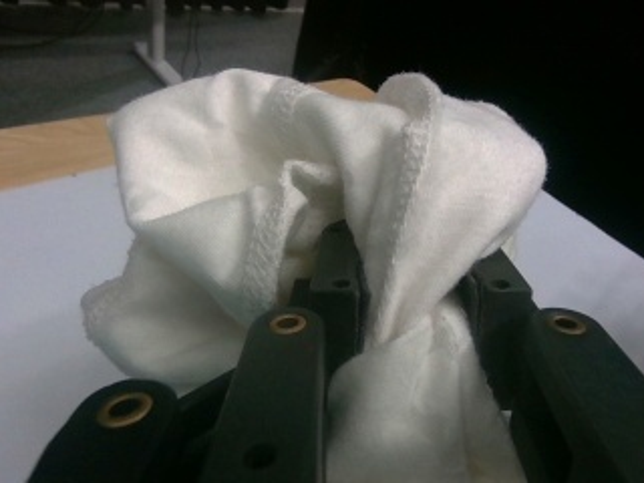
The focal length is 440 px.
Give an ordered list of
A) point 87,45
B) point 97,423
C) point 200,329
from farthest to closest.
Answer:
point 87,45
point 200,329
point 97,423

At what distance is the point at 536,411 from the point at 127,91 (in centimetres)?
172.3

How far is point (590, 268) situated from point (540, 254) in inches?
2.15

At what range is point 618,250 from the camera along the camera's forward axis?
16.95 inches

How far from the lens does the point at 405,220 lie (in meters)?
0.076

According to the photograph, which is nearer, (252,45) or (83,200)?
(83,200)

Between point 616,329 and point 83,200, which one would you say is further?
point 616,329

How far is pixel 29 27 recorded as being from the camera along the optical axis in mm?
1688

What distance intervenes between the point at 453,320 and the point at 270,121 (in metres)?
0.059

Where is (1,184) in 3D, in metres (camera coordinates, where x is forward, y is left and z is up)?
(0.326, 0.224, 0.040)

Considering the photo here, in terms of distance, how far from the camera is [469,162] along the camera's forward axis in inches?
3.06

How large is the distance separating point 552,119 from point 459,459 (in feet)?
3.037

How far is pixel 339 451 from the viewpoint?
0.065m

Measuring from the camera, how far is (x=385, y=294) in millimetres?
77

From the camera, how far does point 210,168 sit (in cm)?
10.9

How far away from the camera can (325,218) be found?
0.099 metres

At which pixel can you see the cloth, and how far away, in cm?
(337, 192), 9.5 cm

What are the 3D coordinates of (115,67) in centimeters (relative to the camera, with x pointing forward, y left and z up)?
(164.0, 74.0, 62.9)
